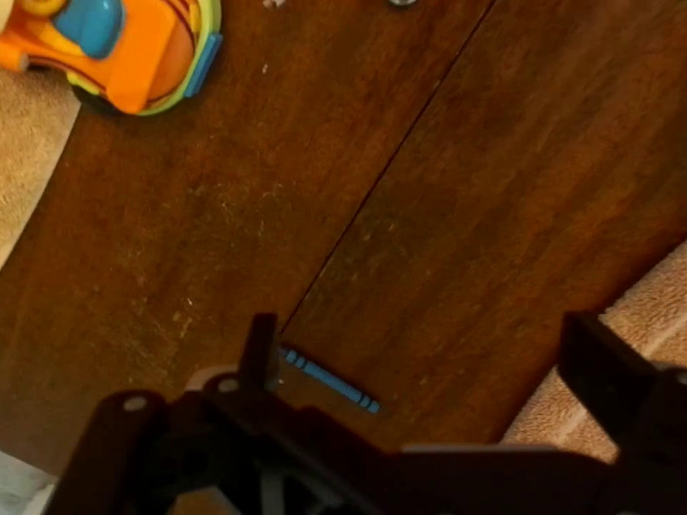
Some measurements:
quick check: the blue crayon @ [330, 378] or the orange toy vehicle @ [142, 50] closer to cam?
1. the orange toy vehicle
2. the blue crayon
1
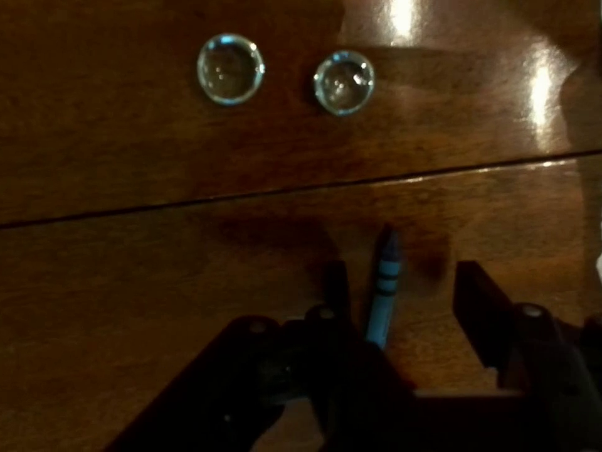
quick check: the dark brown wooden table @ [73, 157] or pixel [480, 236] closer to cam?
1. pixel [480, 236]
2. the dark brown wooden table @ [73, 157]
2
